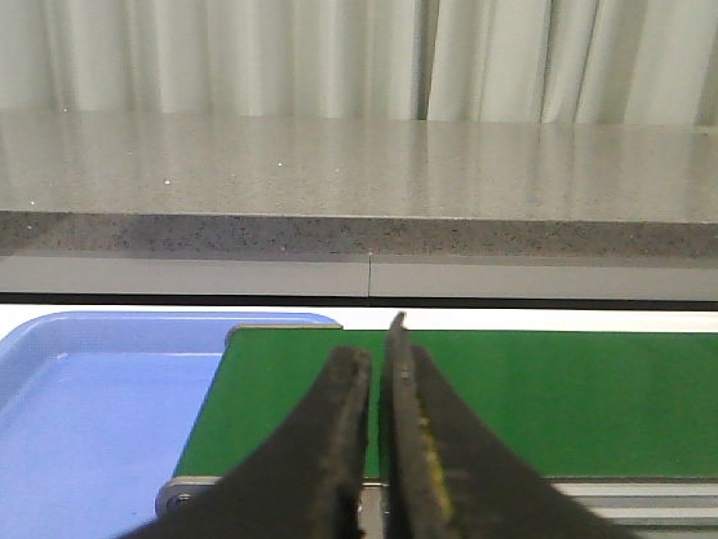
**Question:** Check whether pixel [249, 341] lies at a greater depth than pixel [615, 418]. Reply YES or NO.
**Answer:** YES

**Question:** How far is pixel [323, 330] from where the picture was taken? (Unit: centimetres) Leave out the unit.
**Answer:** 43.8

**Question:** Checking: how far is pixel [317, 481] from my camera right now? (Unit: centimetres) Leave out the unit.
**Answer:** 7.1

